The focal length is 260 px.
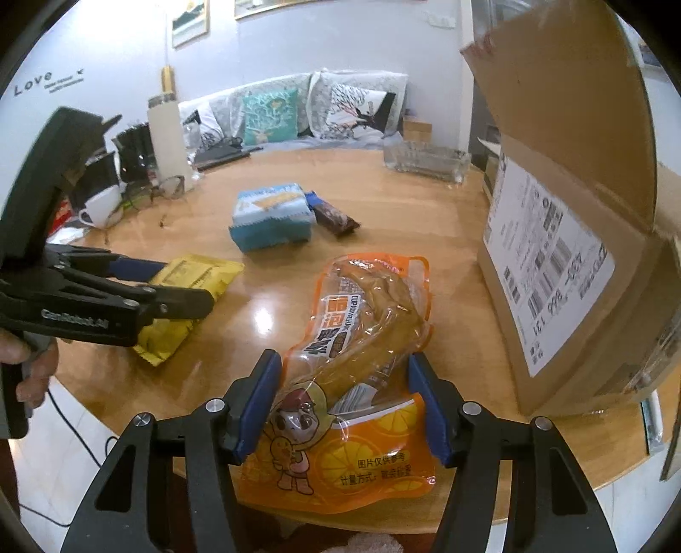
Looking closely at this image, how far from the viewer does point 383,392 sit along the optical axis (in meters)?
0.104

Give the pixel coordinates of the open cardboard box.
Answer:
(575, 272)

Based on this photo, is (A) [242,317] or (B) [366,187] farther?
(B) [366,187]

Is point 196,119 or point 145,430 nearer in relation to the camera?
point 145,430

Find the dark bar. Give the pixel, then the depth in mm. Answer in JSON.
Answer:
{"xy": [334, 215], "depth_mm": 253}

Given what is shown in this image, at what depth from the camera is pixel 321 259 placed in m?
0.218

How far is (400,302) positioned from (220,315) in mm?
122

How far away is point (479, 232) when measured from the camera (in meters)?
0.258

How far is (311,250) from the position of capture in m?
0.230

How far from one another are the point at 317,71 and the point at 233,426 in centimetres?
189.2

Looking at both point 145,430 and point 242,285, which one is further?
point 242,285

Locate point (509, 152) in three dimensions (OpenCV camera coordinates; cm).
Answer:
(11.1, -9.0, 12.6)

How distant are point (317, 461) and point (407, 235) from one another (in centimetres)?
21.7

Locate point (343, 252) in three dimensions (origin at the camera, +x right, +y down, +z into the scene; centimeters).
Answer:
(0.4, -3.3, 22.6)

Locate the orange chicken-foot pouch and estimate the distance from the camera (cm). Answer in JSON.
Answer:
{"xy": [362, 340], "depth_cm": 12.2}

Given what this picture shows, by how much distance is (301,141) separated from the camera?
131.1 centimetres

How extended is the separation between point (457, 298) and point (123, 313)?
0.664ft

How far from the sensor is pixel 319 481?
0.075m

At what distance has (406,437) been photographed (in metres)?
0.081

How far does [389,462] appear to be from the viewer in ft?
0.249
